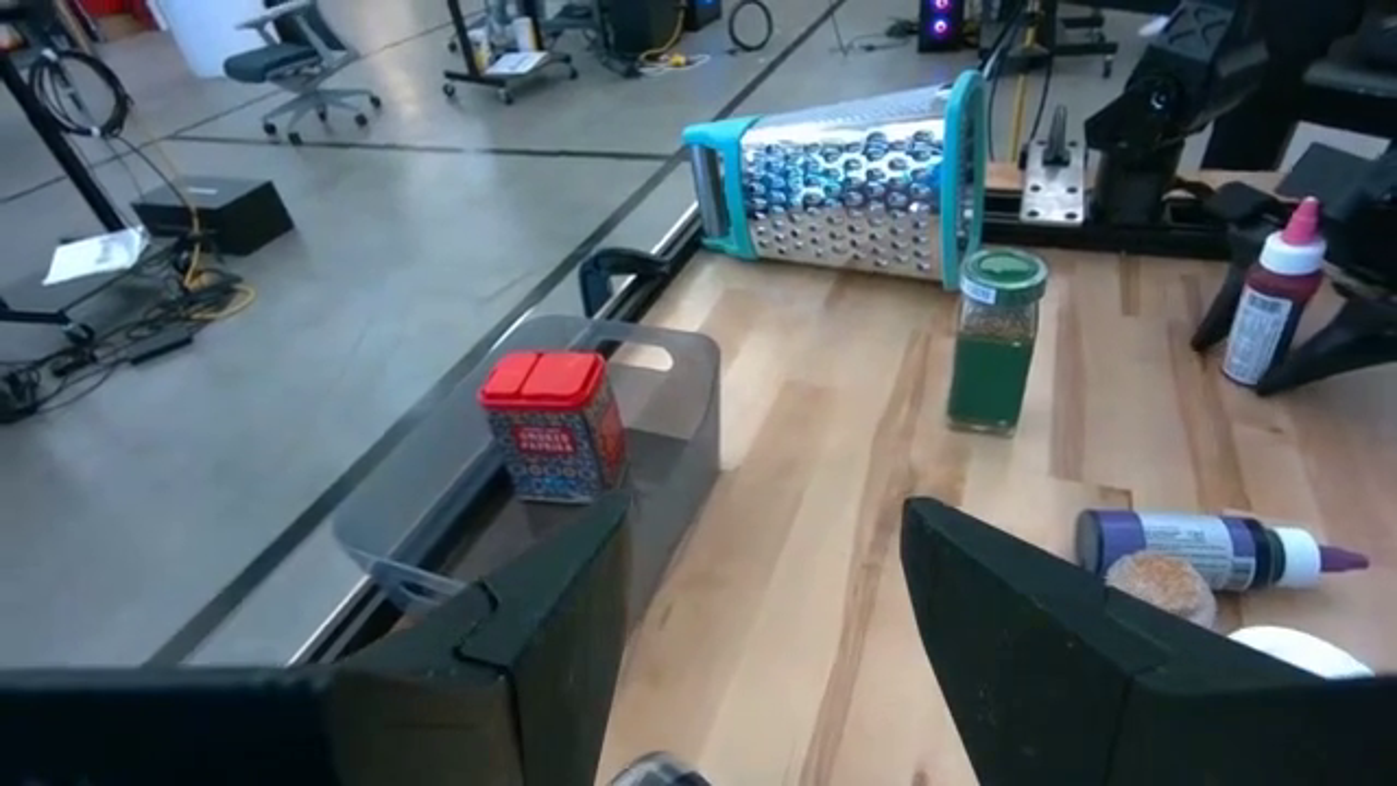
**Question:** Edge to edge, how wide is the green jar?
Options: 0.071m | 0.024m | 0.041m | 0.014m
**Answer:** 0.041m

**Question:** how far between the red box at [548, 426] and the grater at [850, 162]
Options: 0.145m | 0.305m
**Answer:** 0.305m

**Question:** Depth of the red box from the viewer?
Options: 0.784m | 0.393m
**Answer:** 0.393m

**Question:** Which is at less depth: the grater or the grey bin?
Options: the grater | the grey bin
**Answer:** the grey bin

